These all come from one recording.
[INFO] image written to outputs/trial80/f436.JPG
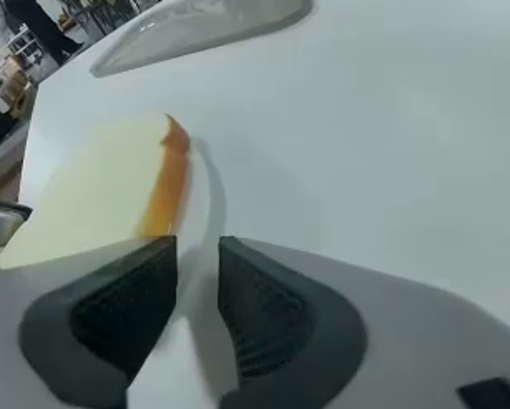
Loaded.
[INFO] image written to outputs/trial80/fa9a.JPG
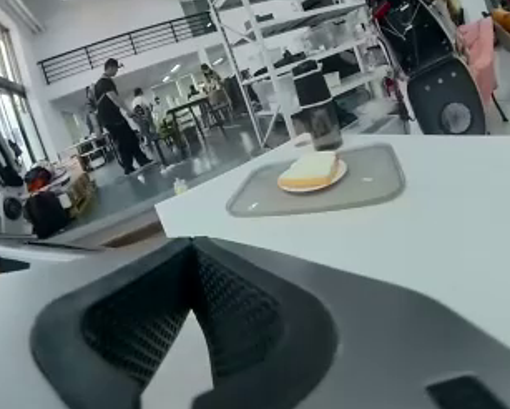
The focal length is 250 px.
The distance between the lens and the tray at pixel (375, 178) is 20.1 inches.
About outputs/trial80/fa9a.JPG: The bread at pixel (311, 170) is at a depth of 22.3 inches.
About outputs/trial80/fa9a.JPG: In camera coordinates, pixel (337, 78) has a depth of 99.3 inches.
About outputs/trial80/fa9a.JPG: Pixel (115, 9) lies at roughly 148.3 inches from the camera.
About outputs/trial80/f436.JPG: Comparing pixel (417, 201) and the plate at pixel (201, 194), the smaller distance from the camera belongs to pixel (417, 201).
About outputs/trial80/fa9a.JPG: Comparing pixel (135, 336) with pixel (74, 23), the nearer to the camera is pixel (135, 336).
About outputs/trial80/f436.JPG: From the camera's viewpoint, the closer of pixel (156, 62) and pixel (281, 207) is pixel (281, 207).
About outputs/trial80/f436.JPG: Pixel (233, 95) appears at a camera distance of 7.8 inches.
